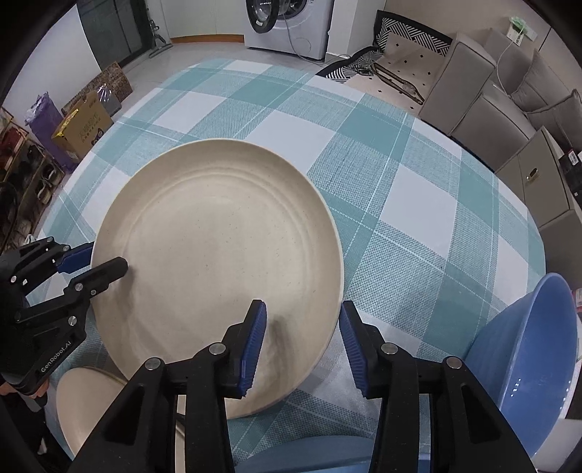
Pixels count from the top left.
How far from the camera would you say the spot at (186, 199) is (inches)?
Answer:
About 6.4 inches.
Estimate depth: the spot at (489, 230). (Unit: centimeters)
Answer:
About 18.7 centimeters.
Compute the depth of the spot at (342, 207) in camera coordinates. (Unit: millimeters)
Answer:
About 182 millimeters.
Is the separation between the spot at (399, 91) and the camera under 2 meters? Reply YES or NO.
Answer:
YES.
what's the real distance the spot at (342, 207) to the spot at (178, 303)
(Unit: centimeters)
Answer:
About 15.0 centimeters.
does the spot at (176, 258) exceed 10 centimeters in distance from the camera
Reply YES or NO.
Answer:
YES.
